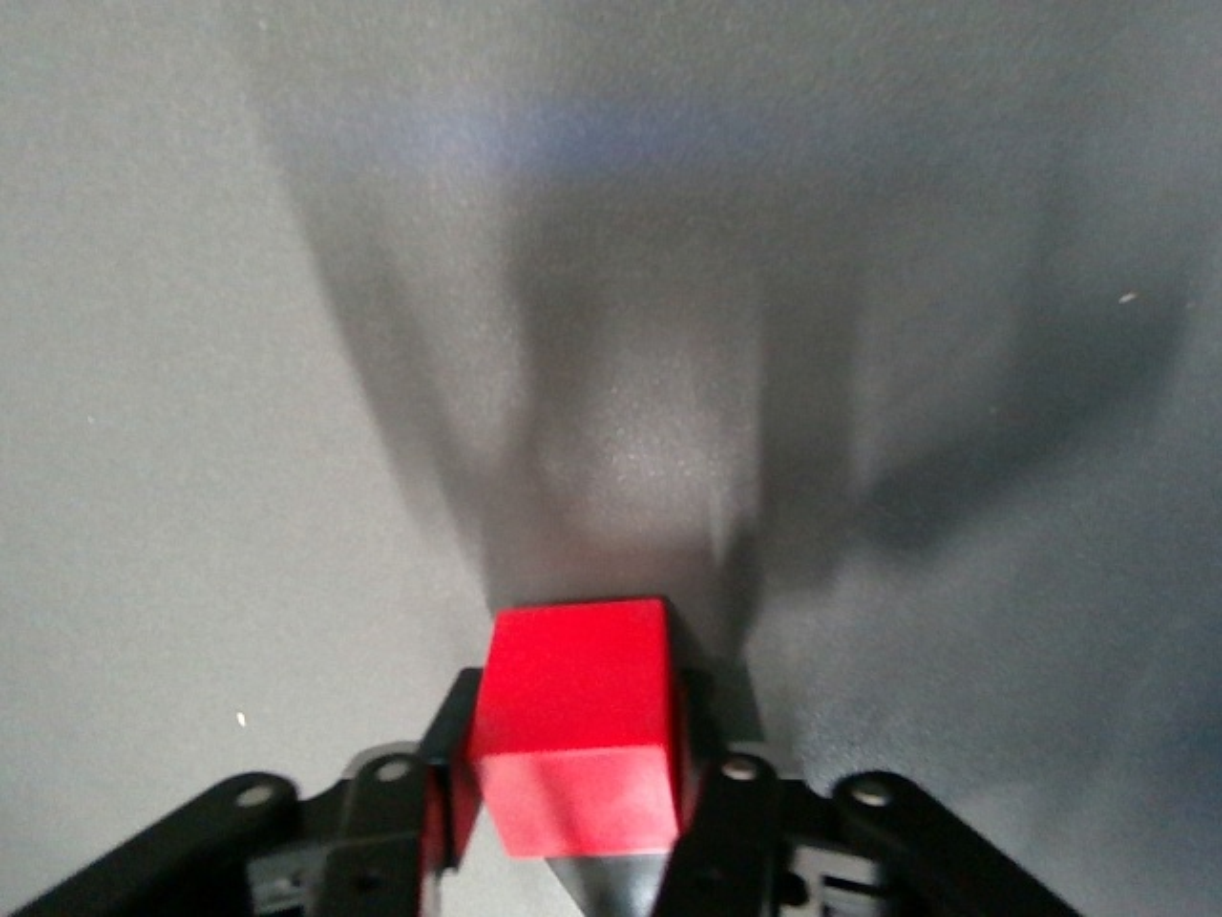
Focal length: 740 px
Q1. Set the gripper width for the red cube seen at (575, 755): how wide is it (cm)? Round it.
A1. 4

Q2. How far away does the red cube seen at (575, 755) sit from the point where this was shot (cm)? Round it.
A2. 13

